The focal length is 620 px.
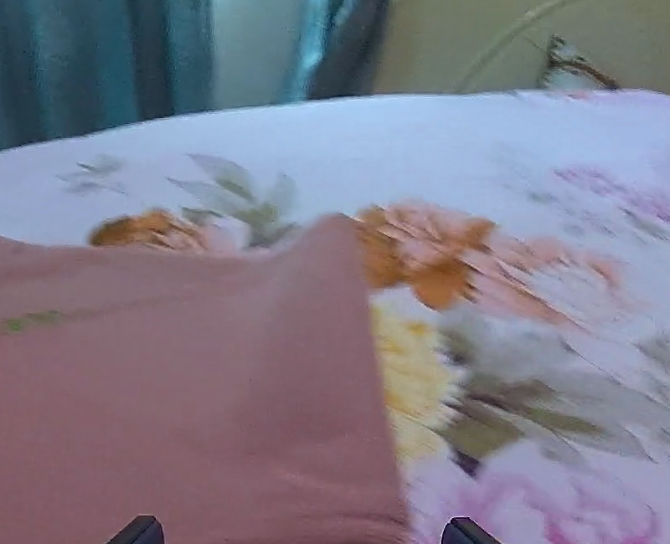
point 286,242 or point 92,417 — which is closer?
point 92,417

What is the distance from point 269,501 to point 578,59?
144.4 cm

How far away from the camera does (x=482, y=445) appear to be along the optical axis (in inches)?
8.60

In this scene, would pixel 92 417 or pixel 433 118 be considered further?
pixel 433 118

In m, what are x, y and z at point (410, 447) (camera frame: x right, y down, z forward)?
(0.028, 0.063, 0.219)

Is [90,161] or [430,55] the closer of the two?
[90,161]

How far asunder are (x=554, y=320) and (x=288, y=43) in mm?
1196

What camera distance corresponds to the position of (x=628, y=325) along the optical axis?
0.934 feet

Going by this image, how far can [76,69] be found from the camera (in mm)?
1196

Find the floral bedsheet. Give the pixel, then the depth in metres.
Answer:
(638, 218), 0.386 metres

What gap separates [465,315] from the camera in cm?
29.0

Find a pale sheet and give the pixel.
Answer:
(595, 386)

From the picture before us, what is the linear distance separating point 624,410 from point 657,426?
0.053ft

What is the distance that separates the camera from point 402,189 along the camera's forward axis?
41.1 centimetres

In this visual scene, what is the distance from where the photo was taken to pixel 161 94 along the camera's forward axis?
4.054 ft

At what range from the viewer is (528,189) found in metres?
0.417

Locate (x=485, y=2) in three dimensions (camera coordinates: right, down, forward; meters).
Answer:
(0.343, -0.624, 1.308)

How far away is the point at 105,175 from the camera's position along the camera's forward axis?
42.9cm

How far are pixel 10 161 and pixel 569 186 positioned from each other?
1.450ft
